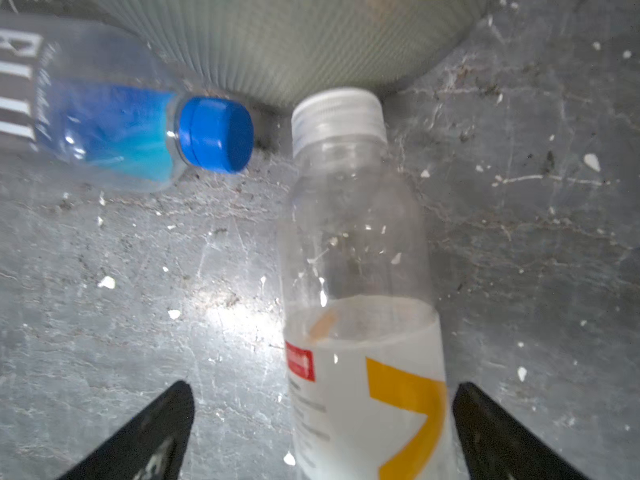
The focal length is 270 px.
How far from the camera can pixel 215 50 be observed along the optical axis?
93 millimetres

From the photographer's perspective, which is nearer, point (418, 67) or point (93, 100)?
point (93, 100)

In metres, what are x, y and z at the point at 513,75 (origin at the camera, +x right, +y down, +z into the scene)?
(0.095, -0.076, 0.129)

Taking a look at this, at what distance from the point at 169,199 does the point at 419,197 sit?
0.148 metres

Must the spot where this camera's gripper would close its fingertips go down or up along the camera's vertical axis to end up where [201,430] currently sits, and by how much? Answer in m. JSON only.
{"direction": "down", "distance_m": 0.066}

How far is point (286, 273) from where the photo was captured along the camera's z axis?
0.517ft

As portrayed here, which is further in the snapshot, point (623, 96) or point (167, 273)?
point (167, 273)

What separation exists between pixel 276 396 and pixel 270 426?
0.019m

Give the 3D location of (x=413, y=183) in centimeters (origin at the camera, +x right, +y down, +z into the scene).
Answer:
(5.0, -2.8, 14.2)

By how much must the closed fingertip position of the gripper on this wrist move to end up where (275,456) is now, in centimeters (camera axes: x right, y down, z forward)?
(-3.1, 7.6, 7.5)

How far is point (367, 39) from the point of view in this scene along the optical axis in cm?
9.1

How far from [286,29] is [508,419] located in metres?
0.122

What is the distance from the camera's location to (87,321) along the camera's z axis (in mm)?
189

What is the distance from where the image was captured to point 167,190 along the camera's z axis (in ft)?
0.554

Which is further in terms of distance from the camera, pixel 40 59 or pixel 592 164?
pixel 592 164

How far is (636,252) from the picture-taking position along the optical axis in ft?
0.409

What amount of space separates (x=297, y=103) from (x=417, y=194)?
7.5 centimetres

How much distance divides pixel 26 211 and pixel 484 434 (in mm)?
285

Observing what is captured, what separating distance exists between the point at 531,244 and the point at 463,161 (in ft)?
0.172

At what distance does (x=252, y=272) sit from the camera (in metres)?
0.163

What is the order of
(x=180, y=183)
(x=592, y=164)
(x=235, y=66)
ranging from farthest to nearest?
(x=180, y=183)
(x=592, y=164)
(x=235, y=66)

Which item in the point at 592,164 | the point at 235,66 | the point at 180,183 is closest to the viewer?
the point at 235,66

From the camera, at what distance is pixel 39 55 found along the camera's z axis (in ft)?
0.336

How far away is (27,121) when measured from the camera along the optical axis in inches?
4.13

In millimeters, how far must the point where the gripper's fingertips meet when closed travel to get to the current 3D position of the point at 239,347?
91

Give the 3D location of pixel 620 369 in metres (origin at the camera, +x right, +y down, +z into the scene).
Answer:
(0.151, 0.061, 0.130)

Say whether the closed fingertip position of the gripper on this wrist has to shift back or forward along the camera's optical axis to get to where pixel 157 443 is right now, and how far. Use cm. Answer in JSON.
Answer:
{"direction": "back", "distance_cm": 1.9}
